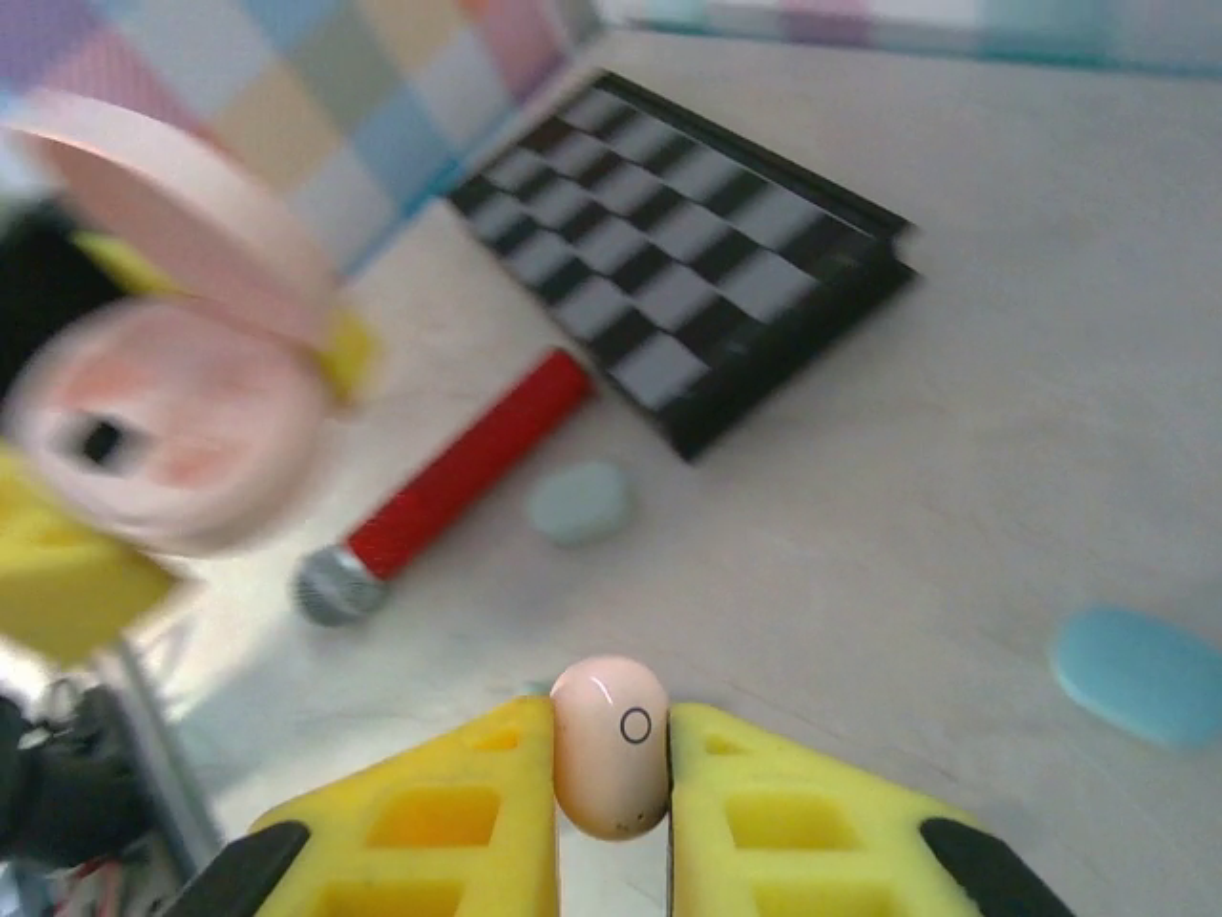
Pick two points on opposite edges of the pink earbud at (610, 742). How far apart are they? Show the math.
True size ≈ 2.0 cm
Endpoints: (610, 656), (610, 839)
Apparent size = 839 - 656 = 183 px
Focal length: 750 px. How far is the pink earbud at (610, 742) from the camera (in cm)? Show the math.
Distance = focal length · true size / apparent size = 750 · 2.0 / 183 = 8.2 cm
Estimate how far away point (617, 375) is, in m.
0.445
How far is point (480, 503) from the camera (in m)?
0.492
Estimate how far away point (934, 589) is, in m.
0.348
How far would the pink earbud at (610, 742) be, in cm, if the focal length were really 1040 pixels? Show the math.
Distance = focal length · true size / apparent size = 1040 · 2.0 / 183 = 11.4 cm
